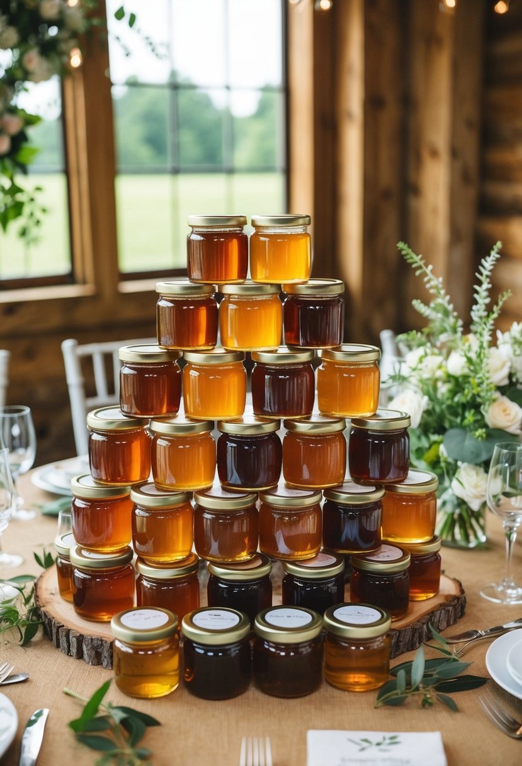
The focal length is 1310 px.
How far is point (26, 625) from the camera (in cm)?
119.2
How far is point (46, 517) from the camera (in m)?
1.49
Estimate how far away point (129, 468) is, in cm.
121.0
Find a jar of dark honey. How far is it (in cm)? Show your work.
Position in the image: (216, 652)
Edge pixels: (213, 606), (219, 698)
Size in the image = √((219 - 213)² + (698 - 606)²) = 92 px
True size ≈ 7.7 cm
Distance = focal length × true size / size in the image = 1310 × 7.7 / 92 = 109.6 cm
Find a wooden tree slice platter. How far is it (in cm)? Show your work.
Position in the image: (102, 637)
Edge pixels: (43, 624), (463, 612)
Size in the image = √((463 - 43)² + (624 - 612)²) = 420 px
True size ≈ 38.1 cm
Distance = focal length × true size / size in the image = 1310 × 38.1 / 420 = 118.8 cm
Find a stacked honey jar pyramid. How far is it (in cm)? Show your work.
Position in the image: (252, 483)
Edge pixels: (244, 219), (263, 690)
Size in the image = √((263 - 244)² + (690 - 219)²) = 471 px
True size ≈ 43.2 cm
Distance = focal length × true size / size in the image = 1310 × 43.2 / 471 = 120.2 cm
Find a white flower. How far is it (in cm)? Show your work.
Position in the image: (471, 485)
Edge pixels: (465, 463), (476, 510)
Size in the image = √((476 - 465)² + (510 - 463)²) = 48 px
True size ≈ 5.1 cm
Distance = focal length × true size / size in the image = 1310 × 5.1 / 48 = 139.2 cm
